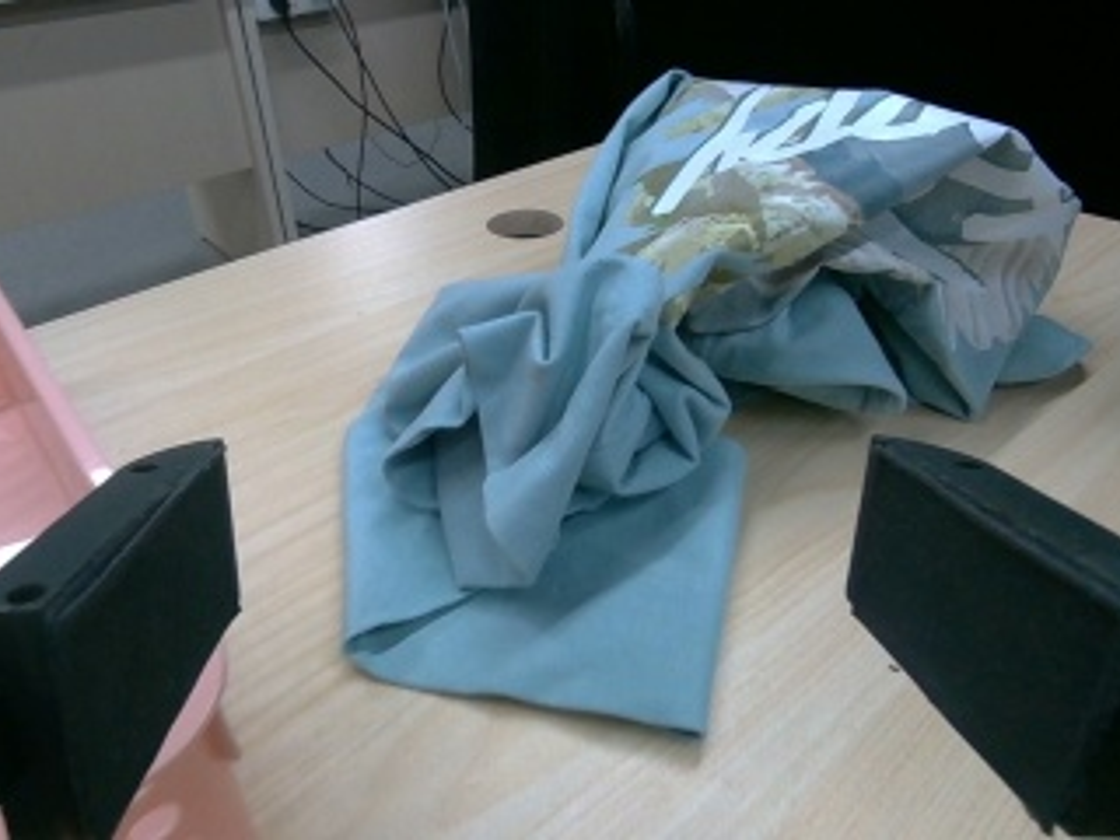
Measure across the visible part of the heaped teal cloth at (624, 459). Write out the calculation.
Actual size ≈ 24.6 cm
Edges: (401, 681), (970, 117)
Size in pixels = √((970 - 401)² + (681 - 117)²) = 801 px
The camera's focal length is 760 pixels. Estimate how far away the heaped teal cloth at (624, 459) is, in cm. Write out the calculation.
Distance = focal length · actual size / size in pixels = 760 · 24.6 / 801 = 23.3 cm
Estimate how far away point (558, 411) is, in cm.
22.0
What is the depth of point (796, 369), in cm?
26.9
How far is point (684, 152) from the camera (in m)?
0.27
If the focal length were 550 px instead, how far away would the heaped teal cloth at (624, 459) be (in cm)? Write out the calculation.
Distance = focal length · actual size / size in pixels = 550 · 24.6 / 801 = 16.9 cm
